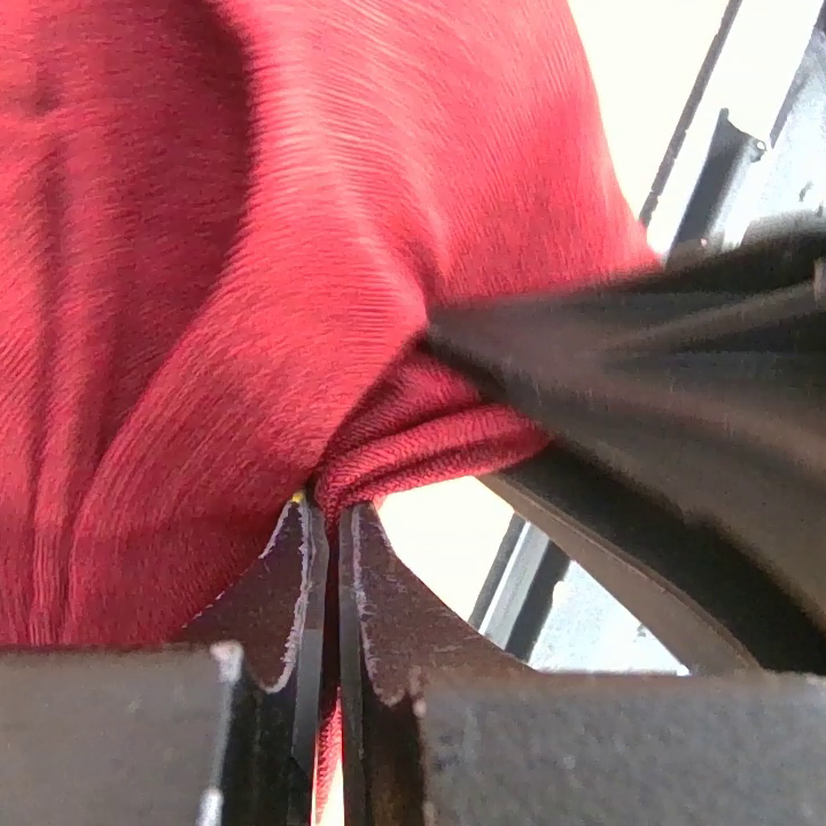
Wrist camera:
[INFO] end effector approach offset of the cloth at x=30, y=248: 1.1 cm
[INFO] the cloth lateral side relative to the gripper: left
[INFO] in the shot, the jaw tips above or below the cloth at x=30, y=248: below
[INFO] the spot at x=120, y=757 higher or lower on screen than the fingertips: lower
